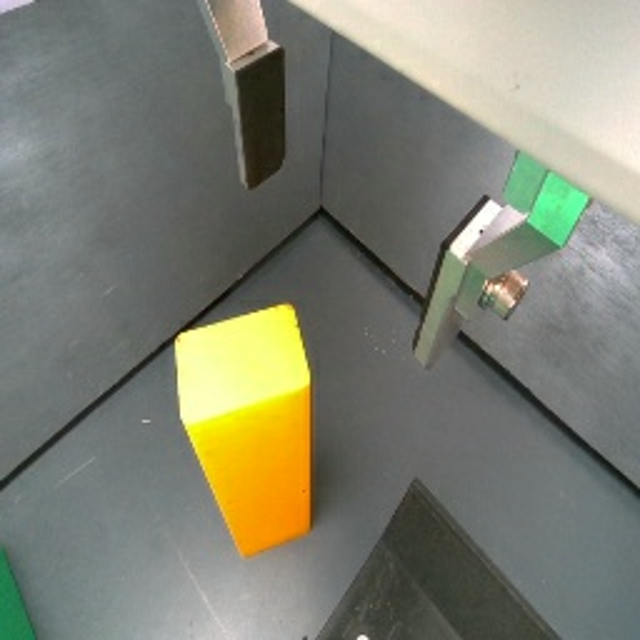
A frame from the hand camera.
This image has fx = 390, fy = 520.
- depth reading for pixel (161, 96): 300 mm
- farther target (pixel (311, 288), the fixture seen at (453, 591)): pixel (311, 288)
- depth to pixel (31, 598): 249 mm
